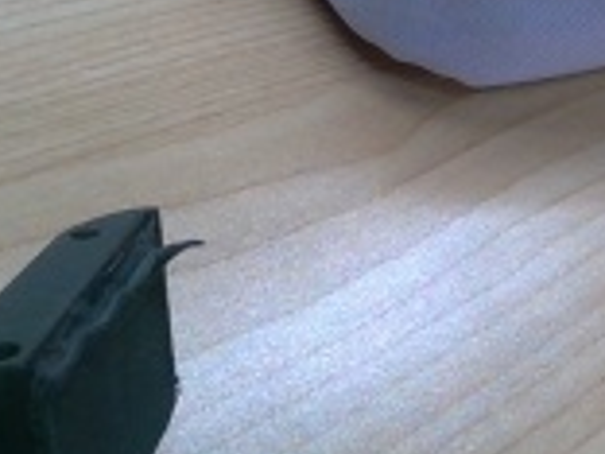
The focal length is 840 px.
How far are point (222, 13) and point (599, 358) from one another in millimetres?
101

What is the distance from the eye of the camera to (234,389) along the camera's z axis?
5.26 inches

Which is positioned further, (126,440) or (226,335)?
(226,335)

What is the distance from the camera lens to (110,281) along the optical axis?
0.264 feet

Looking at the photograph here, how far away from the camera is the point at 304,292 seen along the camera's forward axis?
0.14 metres

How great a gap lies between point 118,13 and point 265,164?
44mm

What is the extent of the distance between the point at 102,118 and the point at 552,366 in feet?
0.30

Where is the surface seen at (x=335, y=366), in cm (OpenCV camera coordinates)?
(0.6, 2.3, 13.9)

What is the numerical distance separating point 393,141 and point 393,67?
0.065 feet

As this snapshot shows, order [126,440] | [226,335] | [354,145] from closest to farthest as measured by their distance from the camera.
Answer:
[126,440] → [226,335] → [354,145]

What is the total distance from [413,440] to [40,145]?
0.266 ft

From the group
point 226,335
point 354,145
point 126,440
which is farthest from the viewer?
point 354,145

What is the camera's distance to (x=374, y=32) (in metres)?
0.17

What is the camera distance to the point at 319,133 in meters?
0.17

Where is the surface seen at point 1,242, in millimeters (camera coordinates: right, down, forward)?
(-48, 3, 140)

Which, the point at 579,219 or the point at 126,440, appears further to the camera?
the point at 579,219

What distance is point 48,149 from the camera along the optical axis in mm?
151

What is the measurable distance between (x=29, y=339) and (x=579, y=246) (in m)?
0.12

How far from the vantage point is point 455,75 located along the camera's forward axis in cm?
16.9

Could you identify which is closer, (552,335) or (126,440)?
(126,440)

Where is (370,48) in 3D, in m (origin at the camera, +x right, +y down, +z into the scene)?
(0.015, -0.038, 0.181)

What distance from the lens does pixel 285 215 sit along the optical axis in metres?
0.15

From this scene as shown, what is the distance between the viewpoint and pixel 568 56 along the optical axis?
16.7 centimetres
